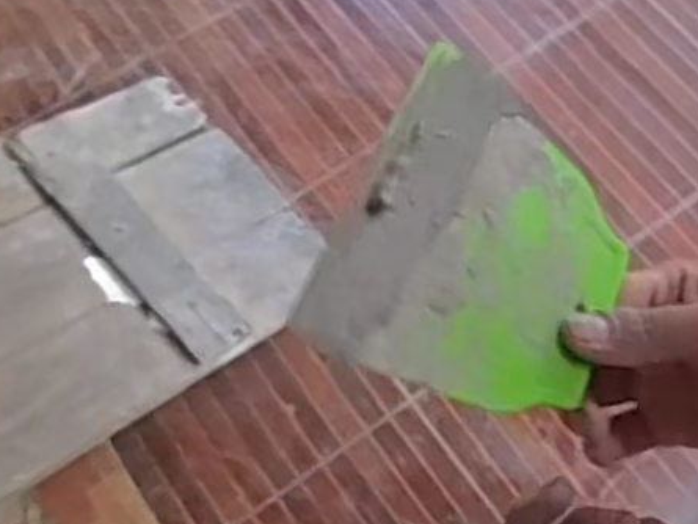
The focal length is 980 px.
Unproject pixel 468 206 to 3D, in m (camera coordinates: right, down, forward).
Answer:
(0.043, -0.020, 0.344)

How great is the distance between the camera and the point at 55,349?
1424 millimetres

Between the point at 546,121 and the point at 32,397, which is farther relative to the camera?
the point at 546,121

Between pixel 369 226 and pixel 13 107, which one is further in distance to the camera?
pixel 13 107

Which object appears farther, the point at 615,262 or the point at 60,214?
the point at 60,214

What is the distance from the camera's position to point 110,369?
141.9cm

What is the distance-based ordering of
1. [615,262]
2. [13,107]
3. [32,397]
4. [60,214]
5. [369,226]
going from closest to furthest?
[369,226], [615,262], [32,397], [60,214], [13,107]

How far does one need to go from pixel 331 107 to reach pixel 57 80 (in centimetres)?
48.1

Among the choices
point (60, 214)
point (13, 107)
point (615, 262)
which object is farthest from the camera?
point (13, 107)

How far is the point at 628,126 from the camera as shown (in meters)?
1.61

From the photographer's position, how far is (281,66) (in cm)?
172.7

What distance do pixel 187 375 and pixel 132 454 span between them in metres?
0.15

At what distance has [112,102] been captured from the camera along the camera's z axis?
169.0 cm

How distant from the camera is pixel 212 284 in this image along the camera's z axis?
150.9 cm

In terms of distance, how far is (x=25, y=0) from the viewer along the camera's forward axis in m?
1.84

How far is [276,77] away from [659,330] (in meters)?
1.44

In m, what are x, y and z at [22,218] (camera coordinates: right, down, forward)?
(-0.474, -0.064, 1.517)

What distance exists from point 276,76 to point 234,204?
0.27 metres

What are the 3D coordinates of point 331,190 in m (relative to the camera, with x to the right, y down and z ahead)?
(-0.025, -0.117, 1.614)

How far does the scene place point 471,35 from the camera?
1.74 m

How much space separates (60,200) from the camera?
154.6 cm

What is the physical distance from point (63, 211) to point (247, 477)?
48.6cm

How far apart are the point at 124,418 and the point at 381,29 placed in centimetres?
81.8
